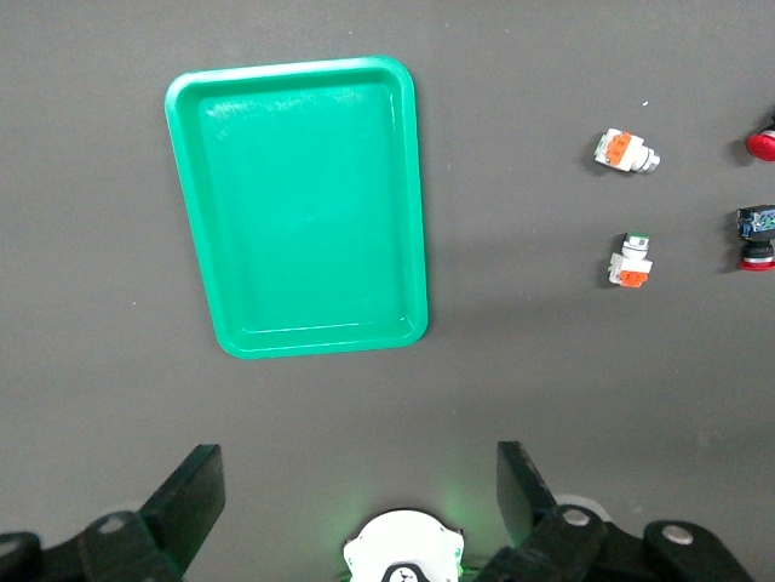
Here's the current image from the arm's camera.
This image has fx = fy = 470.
the green tray at pixel [303, 206] ↔ the green buttons at pixel [627, 149] distance: 14.6 inches
the green tray width estimate: 10.4 inches
viewer distance to the green tray: 21.9 inches
